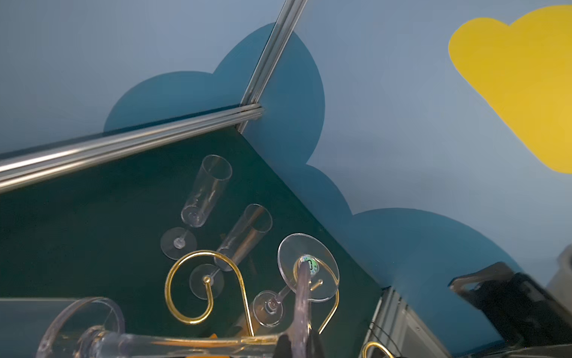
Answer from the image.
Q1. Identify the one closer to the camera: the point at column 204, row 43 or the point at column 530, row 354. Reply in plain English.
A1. It looks like the point at column 530, row 354 is nearer.

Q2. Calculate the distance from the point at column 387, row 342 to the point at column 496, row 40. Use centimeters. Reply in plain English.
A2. Just about 70 cm.

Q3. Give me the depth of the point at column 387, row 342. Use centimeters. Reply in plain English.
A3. Somewhere near 65 cm.

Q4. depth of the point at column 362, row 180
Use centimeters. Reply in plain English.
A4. About 74 cm.

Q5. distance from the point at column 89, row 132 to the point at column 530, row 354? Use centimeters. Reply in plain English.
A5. Just about 70 cm.

